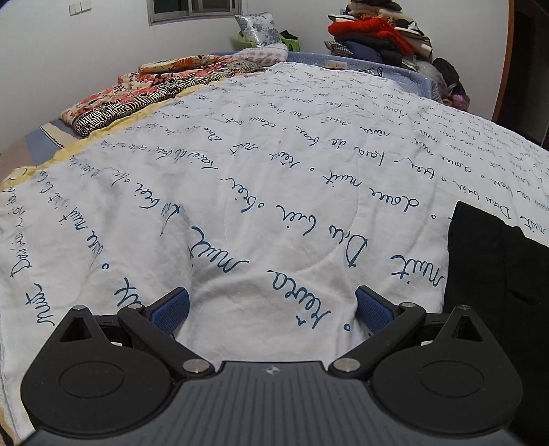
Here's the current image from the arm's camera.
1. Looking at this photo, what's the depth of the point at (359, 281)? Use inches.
5.8
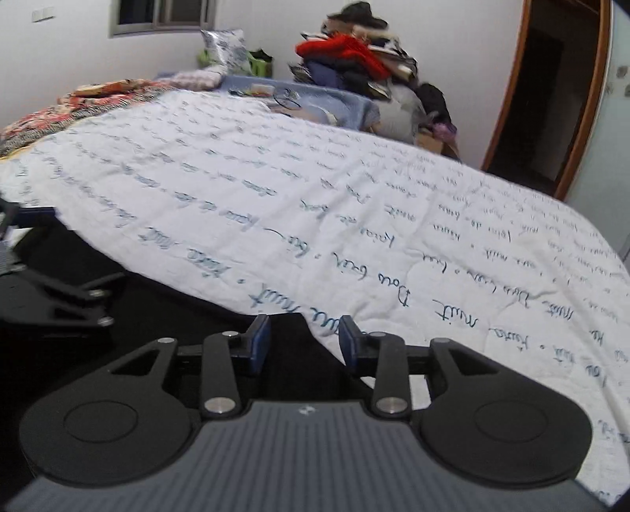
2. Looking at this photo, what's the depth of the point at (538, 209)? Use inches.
15.5
